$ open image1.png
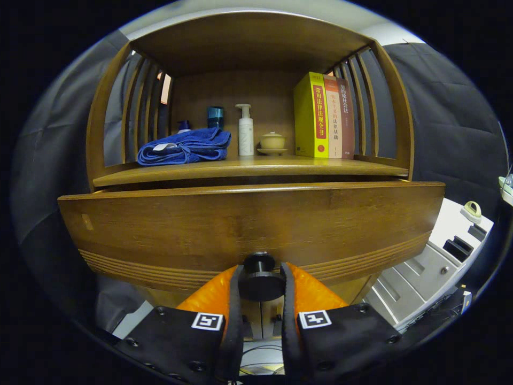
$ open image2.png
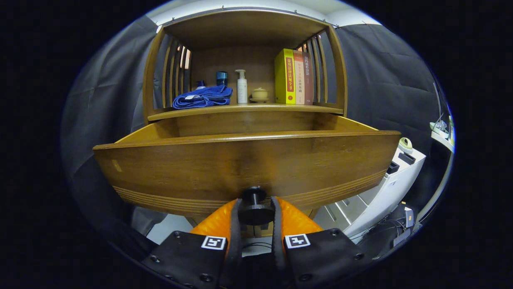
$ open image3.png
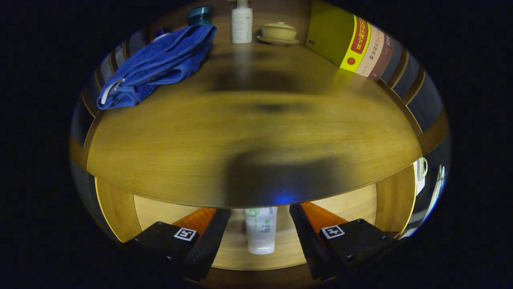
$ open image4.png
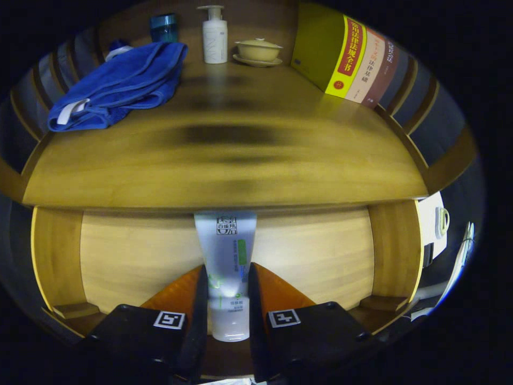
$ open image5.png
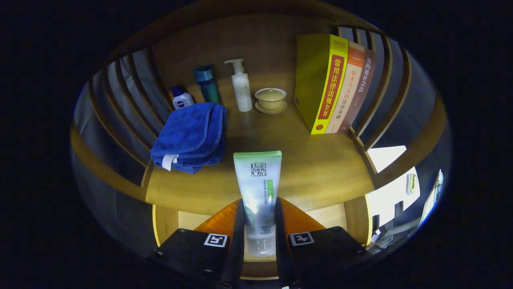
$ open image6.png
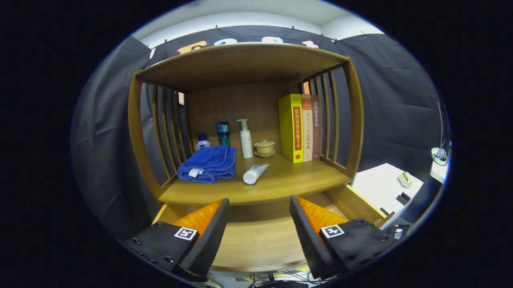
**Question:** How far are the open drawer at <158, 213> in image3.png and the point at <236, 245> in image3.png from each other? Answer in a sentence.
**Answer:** The actual distance between the open drawer at <158, 213> in image3.png and the point at <236, 245> in image3.png is close to 10.6 in.

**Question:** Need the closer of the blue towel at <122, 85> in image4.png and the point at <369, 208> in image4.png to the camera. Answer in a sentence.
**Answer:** Comparing how far the blue towel at <122, 85> in image4.png and the point at <369, 208> in image4.png are from the camera, the nearer is the blue towel at <122, 85> in image4.png.

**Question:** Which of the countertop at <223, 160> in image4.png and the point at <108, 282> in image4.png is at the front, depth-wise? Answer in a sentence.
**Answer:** In the depth comparison of the countertop at <223, 160> in image4.png and the point at <108, 282> in image4.png, the closer one is the countertop at <223, 160> in image4.png.

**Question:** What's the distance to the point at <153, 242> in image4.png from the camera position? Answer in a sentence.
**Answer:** Along the camera's viewing axis, the point at <153, 242> in image4.png is 7.6 in out.

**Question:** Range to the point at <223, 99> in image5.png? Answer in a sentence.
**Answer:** From where the picture was taken, the point at <223, 99> in image5.png is about 15.3 in away.

